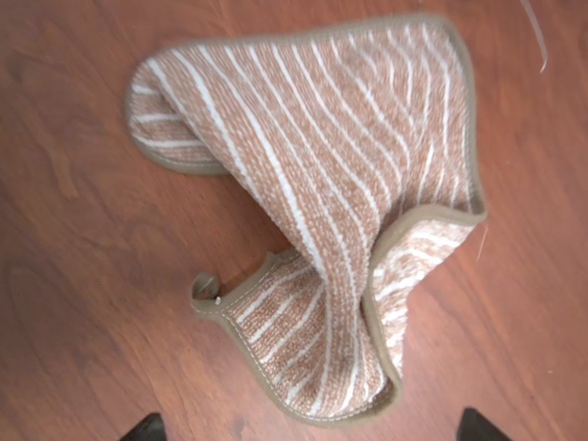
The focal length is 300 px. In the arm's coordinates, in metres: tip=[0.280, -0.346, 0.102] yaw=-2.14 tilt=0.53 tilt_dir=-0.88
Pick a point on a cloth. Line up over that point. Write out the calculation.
Cloth: pixel (334, 117)
Going straight down, the gripper lands at: (292, 344)
Offset right in the image ~ 0.027 m
Offset up in the image ~ 0.128 m
Image right, in the arm's axes = (cos(yaw), sin(yaw)) = (cos(-2.14), sin(-2.14)) = (-0.539, -0.842)
Image up, in the arm's axes = (-sin(yaw), cos(yaw)) = (0.842, -0.539)
Move = offset right * image right + offset up * image up = 0.027 * (-0.539, -0.842) + 0.128 * (0.842, -0.539) = (0.093, -0.092) m
New position = tip + move = (0.280, -0.346) + (0.093, -0.092) = (0.373, -0.438) m
Length of the move = sqrt(0.093**2 + (-0.092)**2) = 0.131 m
Lined up before the move (within 0.02 m)? 0.131 >= 0.02, so no
